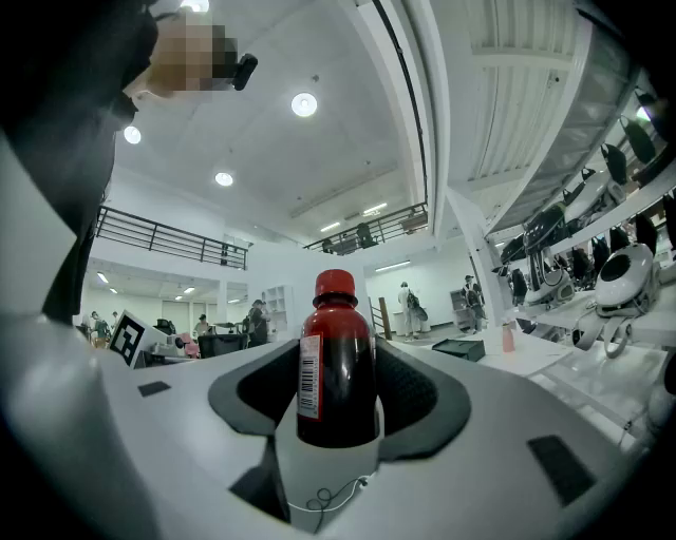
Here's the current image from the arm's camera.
Which one is more in the foreground, pixel [286, 332] or pixel [370, 209]? Answer in a sentence.
Answer: When pixel [286, 332] and pixel [370, 209] are compared by distance to the camera, the closer is pixel [286, 332].
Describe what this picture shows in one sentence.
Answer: A bottle with a red cap stands between the dark jaws of a gripper in a large, bright indoor workspace, with people in the background and white equipment on shelves to the right.
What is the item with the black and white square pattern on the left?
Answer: It is a white panel with a black and white square marker printed on it.
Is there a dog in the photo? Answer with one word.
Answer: No
Range to pixel [350, 121]? Answer in a sentence.
Answer: From the viewpoint of this photo, pixel [350, 121] is 3.59 m away.
Straight-line distance, pixel [202, 203] to the box @ [462, 347]? Answer in a sentence.
Answer: The distance of pixel [202, 203] from the box @ [462, 347] is about 7.46 m.
How much extra distance from the camera does pixel [477, 313] have compared with the box @ [462, 347]? Answer in a sentence.
Answer: The additional distance from the camera to pixel [477, 313], beyond the box @ [462, 347], is 2.93 m.
